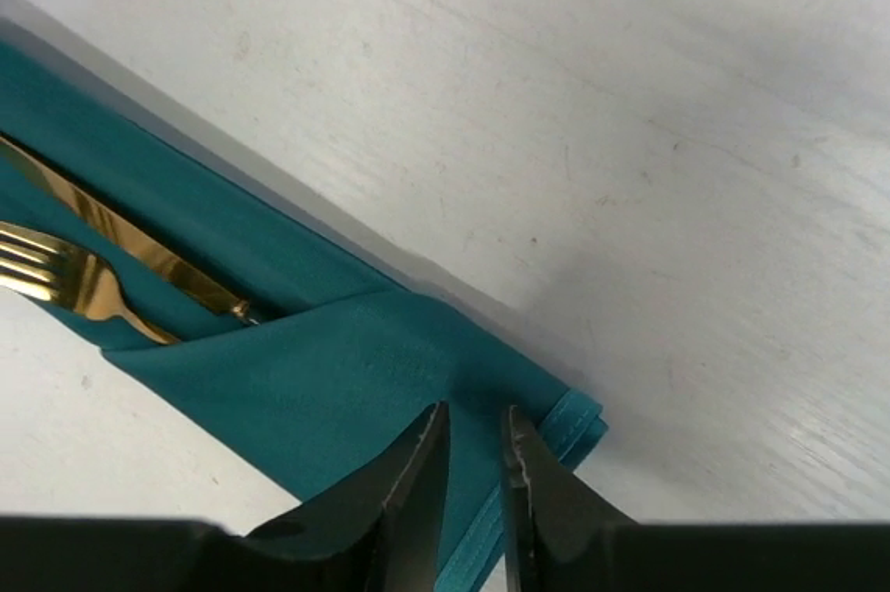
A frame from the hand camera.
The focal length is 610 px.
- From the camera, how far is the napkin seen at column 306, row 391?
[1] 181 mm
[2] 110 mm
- 1
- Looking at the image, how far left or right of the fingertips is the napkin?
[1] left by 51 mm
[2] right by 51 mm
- 1
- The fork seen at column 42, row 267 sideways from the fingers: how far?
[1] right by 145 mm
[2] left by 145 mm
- 2
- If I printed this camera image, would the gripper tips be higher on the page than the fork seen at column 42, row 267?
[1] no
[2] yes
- 1
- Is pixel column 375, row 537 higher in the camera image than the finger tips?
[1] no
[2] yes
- 1
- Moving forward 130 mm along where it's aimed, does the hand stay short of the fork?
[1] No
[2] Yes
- 1
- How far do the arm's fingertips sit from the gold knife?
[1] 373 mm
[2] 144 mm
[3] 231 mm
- 2
